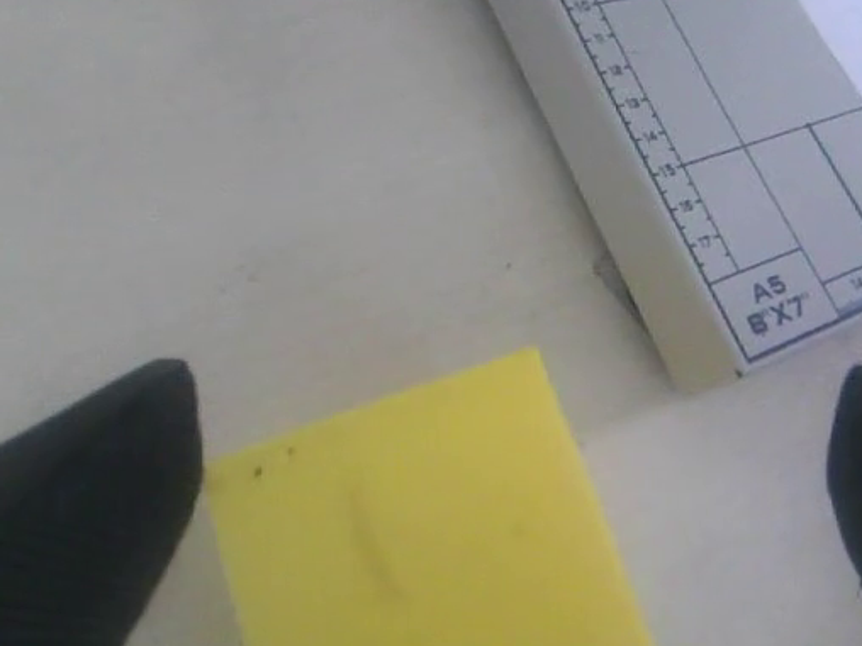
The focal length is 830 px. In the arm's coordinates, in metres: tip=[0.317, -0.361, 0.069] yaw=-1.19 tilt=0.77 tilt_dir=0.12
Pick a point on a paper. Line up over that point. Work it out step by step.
Paper: at (416, 538)
Spot straight below the gripper: (509, 481)
Error right in the picture: about -0.016 m
Error up in the picture: about -0.010 m
Picture right, in the arm's axes = (cos(yaw), sin(yaw)) = (cos(-1.19), sin(-1.19)) = (0.372, -0.928)
Picture up, in the arm's axes = (-sin(yaw), cos(yaw)) = (0.928, 0.372)
Move = error right * picture right + error up * picture up = -0.016 * (0.372, -0.928) + (-0.010) * (0.928, 0.372) = (-0.015, 0.011) m
Target = tip + move = (0.317, -0.361) + (-0.015, 0.011) = (0.302, -0.350) m
Distance to move = sqrt((-0.015)^2 + 0.011^2) = 0.019 m
Lined up already (within 0.02 m)? 0.019 < 0.02, so yes
